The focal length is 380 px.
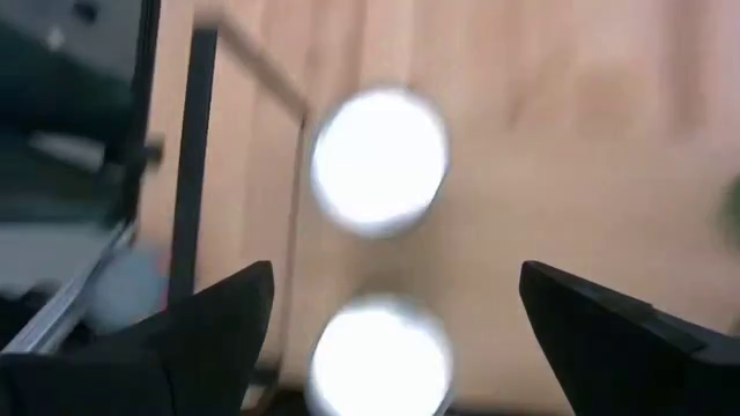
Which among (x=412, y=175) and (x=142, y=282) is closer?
(x=412, y=175)

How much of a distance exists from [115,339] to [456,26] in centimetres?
33.8

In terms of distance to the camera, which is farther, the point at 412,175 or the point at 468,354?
the point at 468,354

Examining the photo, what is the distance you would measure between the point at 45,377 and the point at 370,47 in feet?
1.10

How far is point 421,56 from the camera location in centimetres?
32.4

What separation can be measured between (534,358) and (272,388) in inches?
7.64

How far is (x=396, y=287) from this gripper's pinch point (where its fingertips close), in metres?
0.17

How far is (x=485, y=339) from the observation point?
0.871 feet

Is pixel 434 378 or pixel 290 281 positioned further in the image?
pixel 290 281

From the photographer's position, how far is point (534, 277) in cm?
10.0

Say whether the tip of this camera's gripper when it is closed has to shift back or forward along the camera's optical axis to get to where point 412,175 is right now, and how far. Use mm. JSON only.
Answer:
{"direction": "forward", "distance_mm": 70}

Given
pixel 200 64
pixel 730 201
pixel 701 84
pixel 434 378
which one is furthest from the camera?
pixel 701 84

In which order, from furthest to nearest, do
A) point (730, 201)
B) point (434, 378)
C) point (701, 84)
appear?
point (701, 84) → point (730, 201) → point (434, 378)

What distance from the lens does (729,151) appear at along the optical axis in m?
0.26

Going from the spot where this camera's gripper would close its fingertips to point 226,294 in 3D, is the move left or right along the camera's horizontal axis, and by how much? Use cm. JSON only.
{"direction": "left", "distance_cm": 4.1}

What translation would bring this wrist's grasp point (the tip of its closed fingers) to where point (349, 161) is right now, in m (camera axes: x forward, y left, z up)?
(0.073, 0.020, 0.043)

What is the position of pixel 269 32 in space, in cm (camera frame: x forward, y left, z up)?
(34.1, 9.0, 16.3)

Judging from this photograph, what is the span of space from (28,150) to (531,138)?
0.45 metres

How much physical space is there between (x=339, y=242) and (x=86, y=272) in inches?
8.40

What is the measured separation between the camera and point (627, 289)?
25.7 cm

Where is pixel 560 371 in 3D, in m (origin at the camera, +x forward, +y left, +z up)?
(0.089, -0.046, -0.039)

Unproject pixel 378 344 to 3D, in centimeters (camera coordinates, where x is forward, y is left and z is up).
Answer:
(17.7, -0.5, -6.3)

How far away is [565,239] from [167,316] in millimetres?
262

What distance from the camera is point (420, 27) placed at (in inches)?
12.81

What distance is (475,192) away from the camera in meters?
0.27

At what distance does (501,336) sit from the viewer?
0.867 feet

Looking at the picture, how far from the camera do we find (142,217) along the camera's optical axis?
1.137 ft
